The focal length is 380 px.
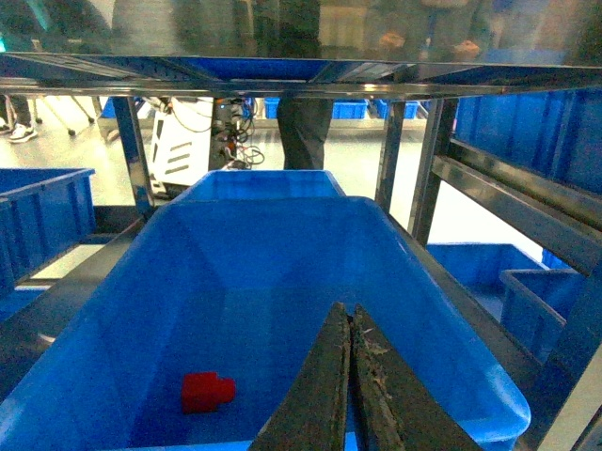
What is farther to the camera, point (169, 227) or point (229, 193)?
point (229, 193)

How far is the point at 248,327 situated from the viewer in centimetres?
56.8

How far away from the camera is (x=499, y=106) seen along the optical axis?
2.639 feet

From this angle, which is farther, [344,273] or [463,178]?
[463,178]

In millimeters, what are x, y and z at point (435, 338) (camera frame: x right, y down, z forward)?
(116, 93, 338)

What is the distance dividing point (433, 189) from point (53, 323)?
2.883 feet

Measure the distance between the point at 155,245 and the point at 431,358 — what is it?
1.153 ft

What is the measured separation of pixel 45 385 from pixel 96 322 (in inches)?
3.04

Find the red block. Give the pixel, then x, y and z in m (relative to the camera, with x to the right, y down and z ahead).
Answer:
(208, 391), at (-0.105, 0.169, 0.409)

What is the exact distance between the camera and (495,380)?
246mm

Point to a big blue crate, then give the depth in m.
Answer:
(451, 377), 0.302 m

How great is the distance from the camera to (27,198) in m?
0.759

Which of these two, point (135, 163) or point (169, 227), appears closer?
point (169, 227)

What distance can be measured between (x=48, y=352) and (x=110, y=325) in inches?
2.83

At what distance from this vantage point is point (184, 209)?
59.6 centimetres

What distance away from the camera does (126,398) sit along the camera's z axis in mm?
378

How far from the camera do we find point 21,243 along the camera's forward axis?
0.730 m

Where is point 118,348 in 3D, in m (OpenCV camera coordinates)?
(-0.179, 0.108, 0.362)

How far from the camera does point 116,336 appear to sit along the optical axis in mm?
356
